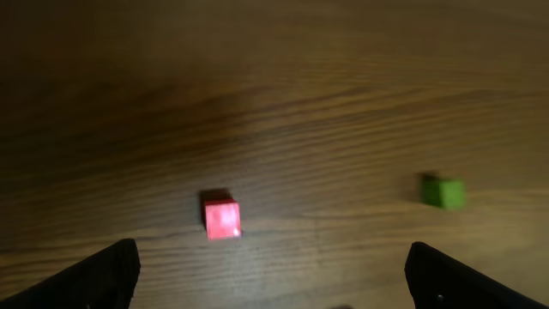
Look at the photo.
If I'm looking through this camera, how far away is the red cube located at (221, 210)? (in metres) I'd estimate 0.229 metres.
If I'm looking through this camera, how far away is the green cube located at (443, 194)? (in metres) I'd estimate 0.289 metres.
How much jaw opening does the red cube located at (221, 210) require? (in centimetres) Best guess: 2.7 centimetres.
